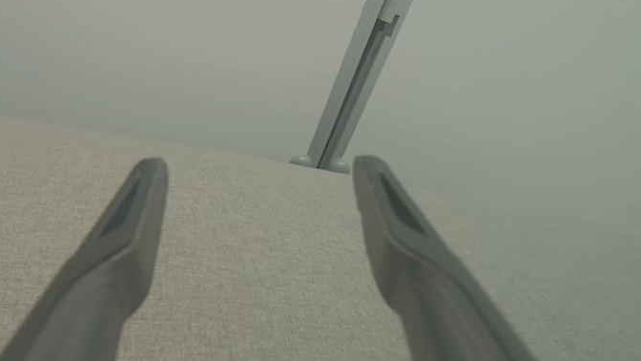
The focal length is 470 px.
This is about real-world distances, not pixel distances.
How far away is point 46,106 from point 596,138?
3.151ft

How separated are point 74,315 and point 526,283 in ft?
1.34

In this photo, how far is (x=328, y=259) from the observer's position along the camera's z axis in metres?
0.34

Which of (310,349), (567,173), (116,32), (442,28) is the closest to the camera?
(310,349)

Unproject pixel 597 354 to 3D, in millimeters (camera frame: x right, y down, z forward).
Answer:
(191, 119, 368)

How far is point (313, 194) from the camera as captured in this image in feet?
1.38

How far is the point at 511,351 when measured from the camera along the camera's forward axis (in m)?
0.07

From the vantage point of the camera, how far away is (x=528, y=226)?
53.4 centimetres

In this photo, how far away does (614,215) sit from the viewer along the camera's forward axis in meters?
1.08

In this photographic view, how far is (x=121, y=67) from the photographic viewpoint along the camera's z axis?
61.7cm

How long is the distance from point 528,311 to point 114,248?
364mm

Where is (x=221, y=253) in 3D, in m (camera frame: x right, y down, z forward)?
(-0.063, 0.046, 0.306)

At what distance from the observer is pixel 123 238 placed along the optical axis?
79 millimetres

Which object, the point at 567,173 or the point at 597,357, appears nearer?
the point at 597,357

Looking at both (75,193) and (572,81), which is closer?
(75,193)

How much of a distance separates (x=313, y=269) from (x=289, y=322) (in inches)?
2.11

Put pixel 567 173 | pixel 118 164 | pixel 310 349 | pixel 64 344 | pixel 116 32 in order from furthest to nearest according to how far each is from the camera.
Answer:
pixel 567 173
pixel 116 32
pixel 118 164
pixel 310 349
pixel 64 344

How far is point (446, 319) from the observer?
0.248 ft

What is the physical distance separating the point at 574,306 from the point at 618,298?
0.08 m

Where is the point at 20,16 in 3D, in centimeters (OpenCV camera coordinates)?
(-38.1, -20.4, 53.5)

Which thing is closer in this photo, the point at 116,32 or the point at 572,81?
the point at 116,32

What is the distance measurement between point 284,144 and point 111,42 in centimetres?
31.7

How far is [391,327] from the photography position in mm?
306
